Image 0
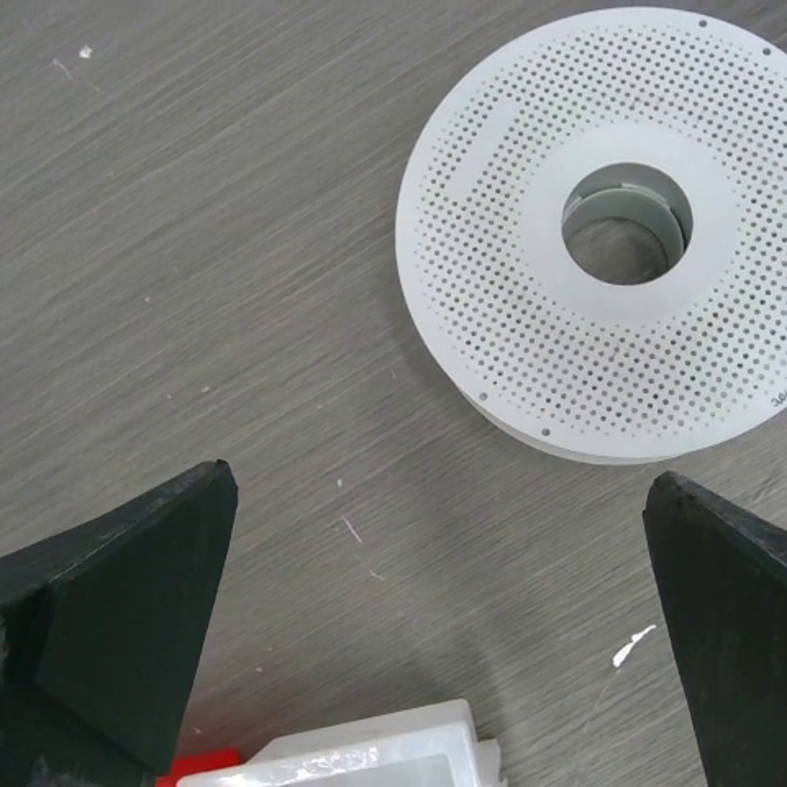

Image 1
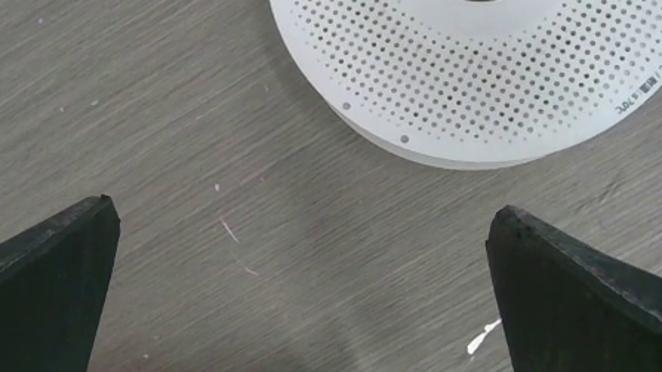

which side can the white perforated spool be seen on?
right
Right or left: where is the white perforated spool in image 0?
right
